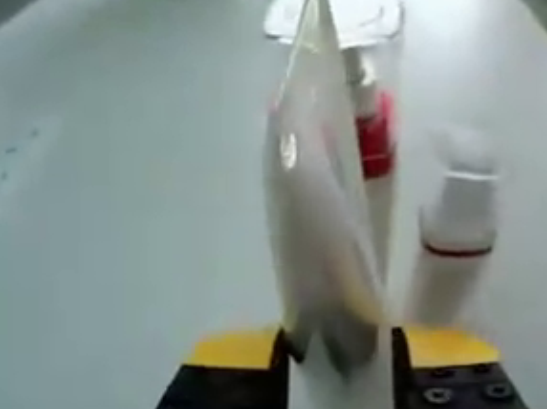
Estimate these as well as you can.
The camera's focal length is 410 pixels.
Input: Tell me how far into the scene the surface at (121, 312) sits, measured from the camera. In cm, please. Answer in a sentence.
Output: The distance between the lens and the surface at (121, 312) is 23.6 centimetres.
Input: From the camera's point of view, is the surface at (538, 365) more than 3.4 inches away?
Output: Yes
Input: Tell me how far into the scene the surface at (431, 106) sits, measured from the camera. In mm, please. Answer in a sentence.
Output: The distance between the lens and the surface at (431, 106) is 329 millimetres.
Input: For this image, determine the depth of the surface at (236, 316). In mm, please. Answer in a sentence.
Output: In this image, the depth of the surface at (236, 316) is roughly 226 millimetres.
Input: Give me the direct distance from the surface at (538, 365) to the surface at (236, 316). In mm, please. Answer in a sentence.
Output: The distance separating the surface at (538, 365) and the surface at (236, 316) is roughly 170 millimetres.
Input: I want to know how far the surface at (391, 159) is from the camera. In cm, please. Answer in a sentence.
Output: Relative to the camera, the surface at (391, 159) sits at a depth of 12.2 centimetres.
